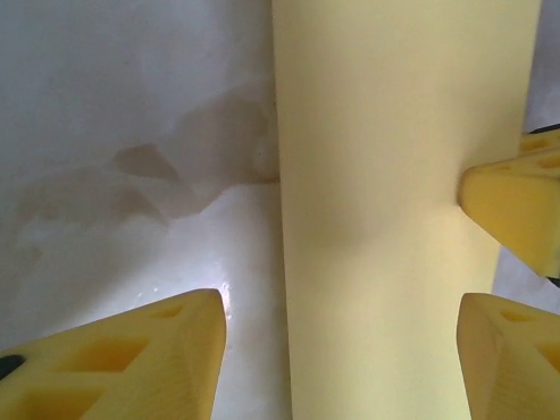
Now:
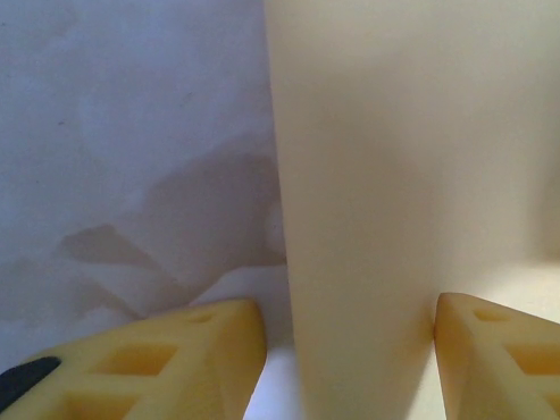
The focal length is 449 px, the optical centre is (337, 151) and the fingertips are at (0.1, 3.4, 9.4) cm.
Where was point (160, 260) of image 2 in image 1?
[183, 175]
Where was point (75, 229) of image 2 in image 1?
[127, 146]
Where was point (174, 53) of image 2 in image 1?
[204, 22]
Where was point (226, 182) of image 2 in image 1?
[231, 118]
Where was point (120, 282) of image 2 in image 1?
[154, 191]
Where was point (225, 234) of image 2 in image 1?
[228, 158]
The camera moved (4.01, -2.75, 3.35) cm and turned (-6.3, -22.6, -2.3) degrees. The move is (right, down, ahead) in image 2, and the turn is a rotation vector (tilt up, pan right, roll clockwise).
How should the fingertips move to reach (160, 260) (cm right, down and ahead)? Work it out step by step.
In image 1: (183, 175)
Lens distortion: small
With the camera's turn undone = (183, 175) rotated by (6.3, 22.6, 2.3) degrees = (366, 123)
Disparity in x = 366 - 160 = 206 px
Pixels from centre = 366 - 337 = 29 px
Depth = (focal length × move right - pixels from centre × move ahead) / disparity = (449 × 4.01 - 29 × 3.35) / 206 = (1800.49 - 97.15) / 206 = 1703.34 / 206 = 8.3 cm
Right of the camera = (x - centre x) × depth / focal length = (160 - 337) × 8.3 / 449 = -3.3 cm
Down from the camera = (y - centre y) × depth / focal length = (260 - 151) × 8.3 / 449 = 2.0 cm
From the fingertips = (right, down, depth) - fingertips = (-3.3, 2.0, 8.3) - (0.1, 3.4, 9.4) = (-3.4, -1.4, -1.1) cm
If I closed now, would that point be between the fingertips? maybe
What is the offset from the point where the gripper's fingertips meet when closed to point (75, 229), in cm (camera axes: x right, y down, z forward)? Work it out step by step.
In image 1: (127, 146)
Lens distortion: small
With the camera's turn undone = (127, 146) rotated by (6.3, 22.6, 2.3) degrees = (318, 94)
Disparity in x = 318 - 75 = 243 px
Pixels from centre = 318 - 337 = -19 px
Depth = (focal length × move right - pixels from centre × move ahead) / disparity = (449 × 4.01 - (-19) × 3.35) / 243 = (1800.49 - (-63.65)) / 243 = 1864.14 / 243 = 7.7 cm
Right of the camera = (x - centre x) × depth / focal length = (75 - 337) × 7.7 / 449 = -4.5 cm
Down from the camera = (y - centre y) × depth / focal length = (229 - 151) × 7.7 / 449 = 1.3 cm
From the fingertips = (right, down, depth) - fingertips = (-4.5, 1.3, 7.7) - (0.1, 3.4, 9.4) = (-4.6, -2.1, -1.7) cm
If I closed now, would that point be between the fingertips? no
